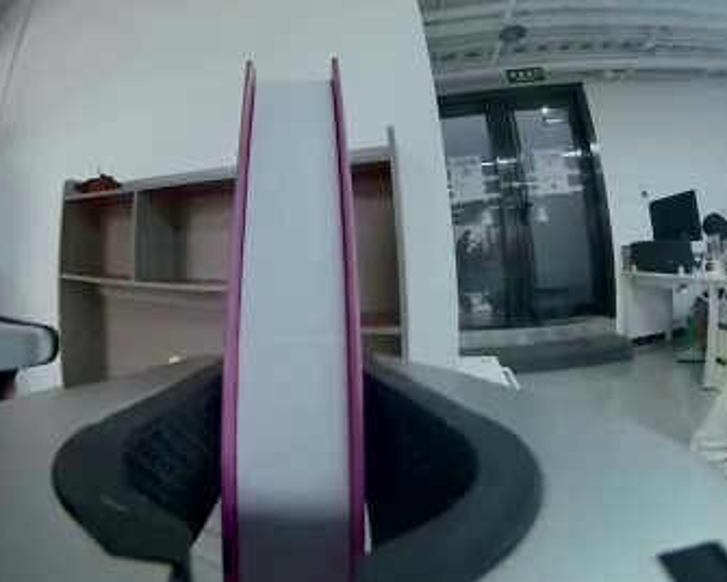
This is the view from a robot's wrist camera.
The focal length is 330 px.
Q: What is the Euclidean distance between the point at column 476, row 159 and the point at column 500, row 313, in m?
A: 1.56
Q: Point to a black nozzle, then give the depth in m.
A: can't see any black nozzle
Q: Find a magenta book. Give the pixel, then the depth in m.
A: column 287, row 350, 0.09 meters
